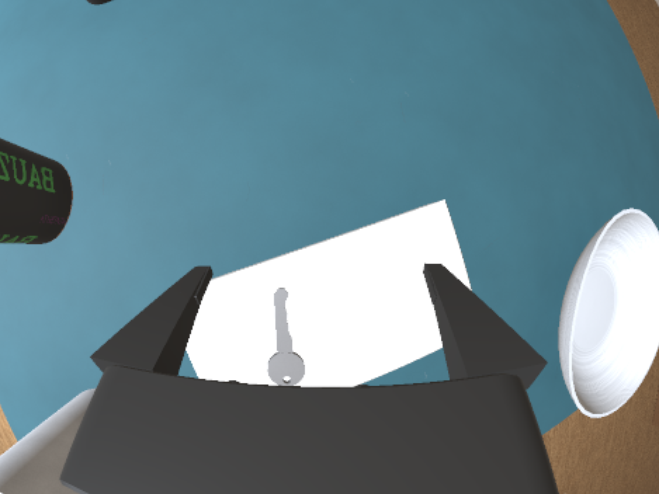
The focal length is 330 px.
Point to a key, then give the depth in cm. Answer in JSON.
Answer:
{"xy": [284, 352], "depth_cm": 14.8}

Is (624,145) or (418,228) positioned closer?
(418,228)

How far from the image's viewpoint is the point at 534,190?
0.647ft

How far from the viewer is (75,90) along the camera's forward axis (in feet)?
0.498

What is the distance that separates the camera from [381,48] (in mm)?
180

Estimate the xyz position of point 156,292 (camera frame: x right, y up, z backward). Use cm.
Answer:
(-9.6, -2.6, -16.4)

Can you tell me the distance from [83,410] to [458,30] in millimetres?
344

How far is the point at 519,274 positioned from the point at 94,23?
35.0cm

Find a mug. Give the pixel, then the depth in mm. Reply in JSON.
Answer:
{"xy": [55, 454], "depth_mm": 86}

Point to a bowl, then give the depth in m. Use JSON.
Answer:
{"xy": [613, 313], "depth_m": 0.209}

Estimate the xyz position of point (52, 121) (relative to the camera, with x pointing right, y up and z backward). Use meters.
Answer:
(-0.185, 0.080, -0.150)

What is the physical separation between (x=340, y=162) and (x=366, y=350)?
10.2 cm

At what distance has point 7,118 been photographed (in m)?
0.142

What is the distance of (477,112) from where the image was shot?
0.624 feet

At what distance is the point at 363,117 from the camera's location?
17.9 centimetres

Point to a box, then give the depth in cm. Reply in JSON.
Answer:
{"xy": [332, 305], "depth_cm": 15.4}

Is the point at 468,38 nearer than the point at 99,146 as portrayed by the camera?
No

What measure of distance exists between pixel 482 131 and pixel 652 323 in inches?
9.56

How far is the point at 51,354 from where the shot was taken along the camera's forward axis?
0.152 metres

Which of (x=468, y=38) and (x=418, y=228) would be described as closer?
(x=418, y=228)

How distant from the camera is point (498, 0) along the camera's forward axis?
196mm
